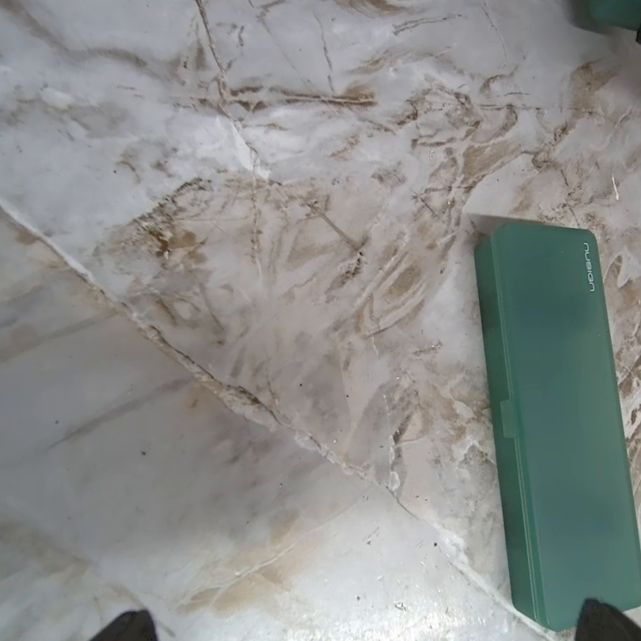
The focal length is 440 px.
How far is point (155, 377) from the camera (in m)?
0.185
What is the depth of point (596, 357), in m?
0.239
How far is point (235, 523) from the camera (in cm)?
18.9
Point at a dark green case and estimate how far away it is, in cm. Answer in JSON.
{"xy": [563, 472], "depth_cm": 22.1}
